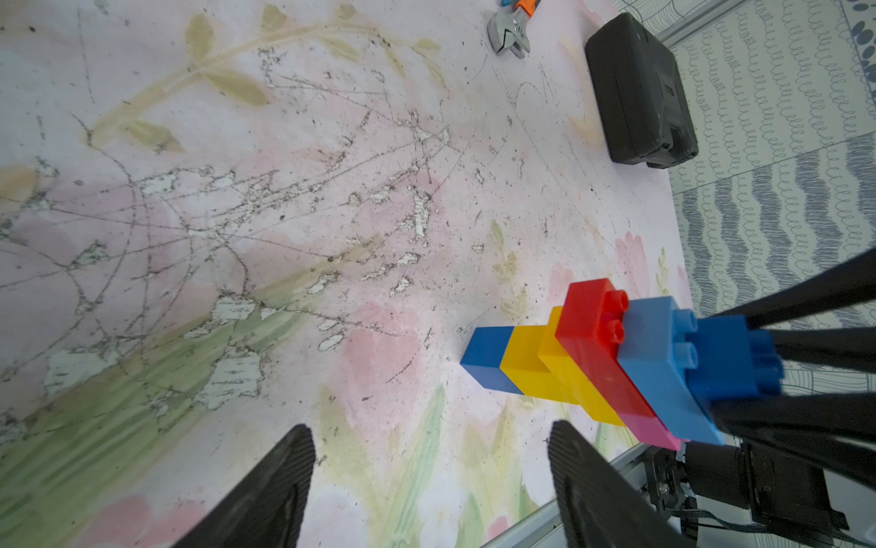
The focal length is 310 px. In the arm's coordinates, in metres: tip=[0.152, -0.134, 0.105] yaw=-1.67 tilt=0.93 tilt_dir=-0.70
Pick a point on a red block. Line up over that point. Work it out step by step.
Red block: pixel (591, 360)
Spot straight below the gripper: (328, 401)
Gap right in the image ≈ 0.084 m
Gap up in the image ≈ 0.020 m
Image right, in the arm's axes = (cos(yaw), sin(yaw)) = (cos(-1.67), sin(-1.67)) = (-0.099, -0.995)
Image up, in the arm's axes = (-sin(yaw), cos(yaw)) = (0.995, -0.099)
Move = gap right × image right + gap up × image up = 0.084 × (-0.099, -0.995) + 0.020 × (0.995, -0.099) = (0.012, -0.086) m
Target = tip + move = (0.152, -0.134) + (0.012, -0.086) = (0.164, -0.220) m
Length of the move = √(0.012² + (-0.086)²) = 0.087 m
Lined up before moving (within 0.02 m)? 0.087 ≥ 0.02, so no
